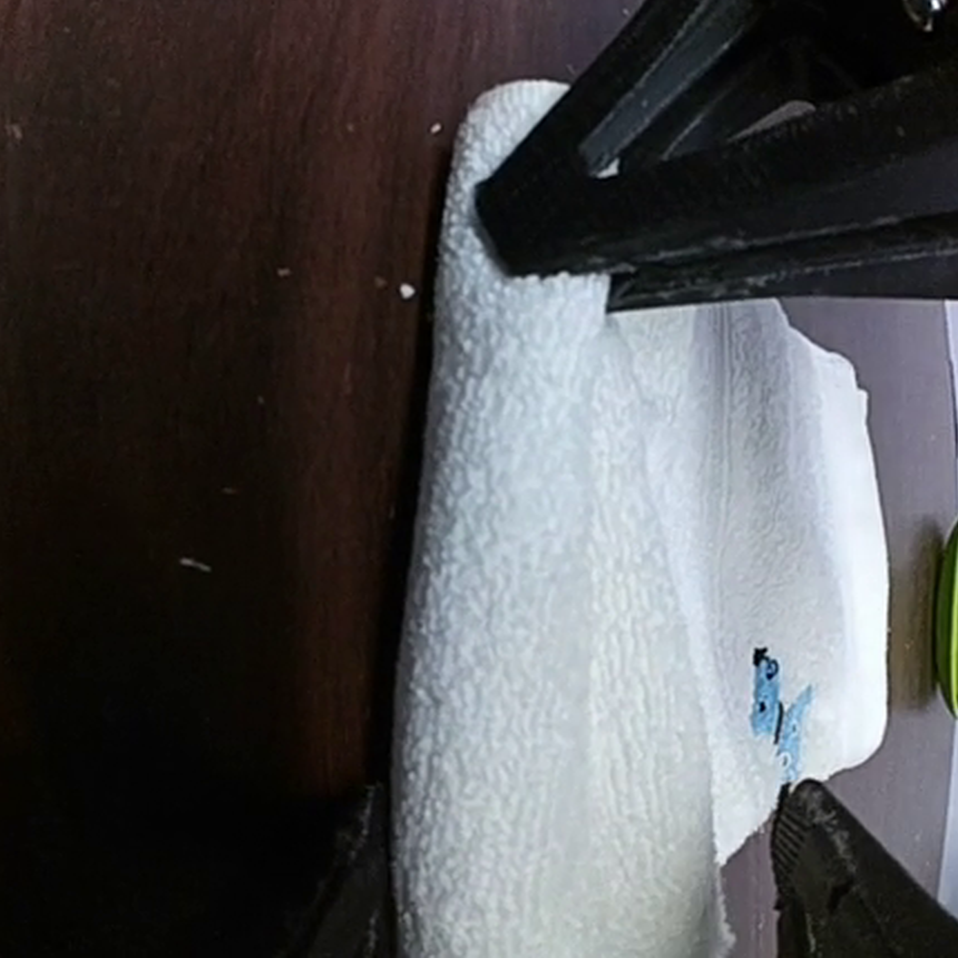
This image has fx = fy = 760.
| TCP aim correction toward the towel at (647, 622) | Right by 8 mm, up by 22 mm |
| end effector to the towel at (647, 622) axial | 18 mm |
